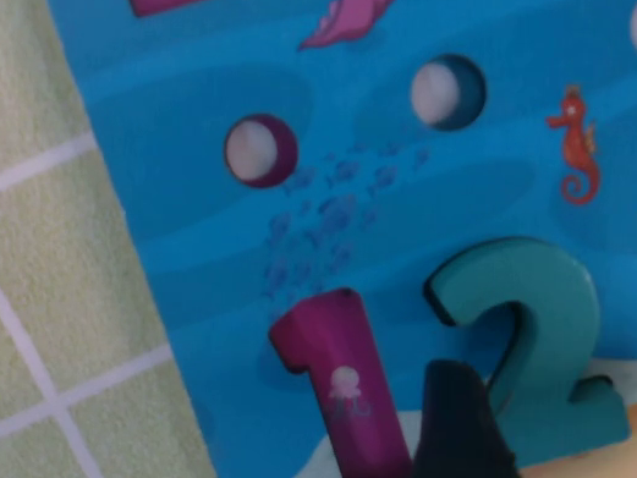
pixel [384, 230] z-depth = 131 mm
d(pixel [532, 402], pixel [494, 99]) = 53 mm
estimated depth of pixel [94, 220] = 140 mm
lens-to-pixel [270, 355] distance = 134 mm
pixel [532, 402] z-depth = 129 mm
